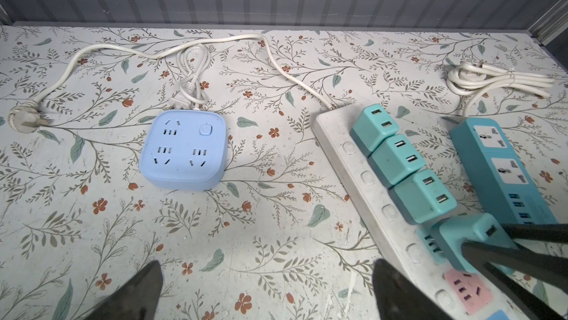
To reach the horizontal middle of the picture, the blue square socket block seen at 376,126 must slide left.
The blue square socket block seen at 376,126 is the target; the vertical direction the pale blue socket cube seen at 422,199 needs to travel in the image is up.
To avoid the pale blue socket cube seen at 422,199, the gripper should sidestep left.
